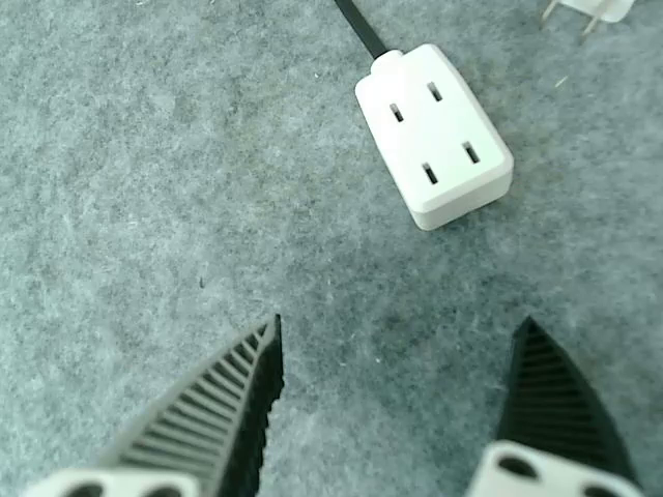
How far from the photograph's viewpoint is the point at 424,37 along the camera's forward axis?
0.157 m

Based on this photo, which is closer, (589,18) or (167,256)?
(589,18)

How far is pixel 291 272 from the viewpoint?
157mm

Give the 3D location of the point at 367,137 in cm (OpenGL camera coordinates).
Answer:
(1.3, 3.8, -15.7)

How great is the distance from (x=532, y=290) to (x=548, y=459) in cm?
6.9

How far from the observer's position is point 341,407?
0.473 feet

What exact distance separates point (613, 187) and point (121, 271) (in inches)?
6.60

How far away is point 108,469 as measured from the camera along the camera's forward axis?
3.01 inches

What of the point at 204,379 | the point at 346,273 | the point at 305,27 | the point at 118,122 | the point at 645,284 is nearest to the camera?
the point at 204,379

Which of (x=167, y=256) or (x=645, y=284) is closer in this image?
(x=645, y=284)

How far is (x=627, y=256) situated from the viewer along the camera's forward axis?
5.02 inches

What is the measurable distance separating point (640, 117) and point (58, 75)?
22.6 cm

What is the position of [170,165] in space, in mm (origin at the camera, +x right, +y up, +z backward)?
(-61, 32, -180)

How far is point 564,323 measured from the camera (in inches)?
5.09

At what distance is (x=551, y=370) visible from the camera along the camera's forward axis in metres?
0.099

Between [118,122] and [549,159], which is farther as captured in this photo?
[118,122]

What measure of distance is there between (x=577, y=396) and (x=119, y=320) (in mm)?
152

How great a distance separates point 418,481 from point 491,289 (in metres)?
0.059

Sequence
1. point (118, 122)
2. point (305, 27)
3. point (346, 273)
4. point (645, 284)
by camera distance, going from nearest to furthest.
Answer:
point (645, 284), point (346, 273), point (305, 27), point (118, 122)

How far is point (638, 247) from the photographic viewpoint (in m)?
0.127

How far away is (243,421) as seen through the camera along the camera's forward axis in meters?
0.088

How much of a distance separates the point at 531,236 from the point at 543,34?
6.4 cm

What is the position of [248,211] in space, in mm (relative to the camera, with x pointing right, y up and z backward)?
(-29, 14, -167)
